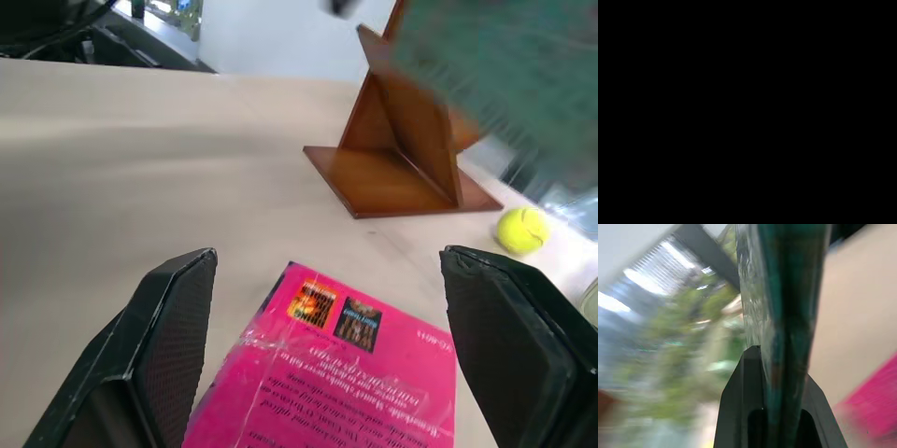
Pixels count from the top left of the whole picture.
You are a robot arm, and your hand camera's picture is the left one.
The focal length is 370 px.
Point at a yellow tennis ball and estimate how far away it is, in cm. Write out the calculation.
Position in the image: (520, 230)
Edges: (513, 209), (531, 252)
Apparent size = √((531 − 513)² + (252 − 209)²) = 47 px
Actual size ≈ 5.7 cm
Distance from the camera = focal length × actual size / apparent size = 370 × 5.7 / 47 = 44.9 cm
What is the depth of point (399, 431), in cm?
20.5
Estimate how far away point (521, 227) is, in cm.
44.1
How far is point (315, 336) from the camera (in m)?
0.243
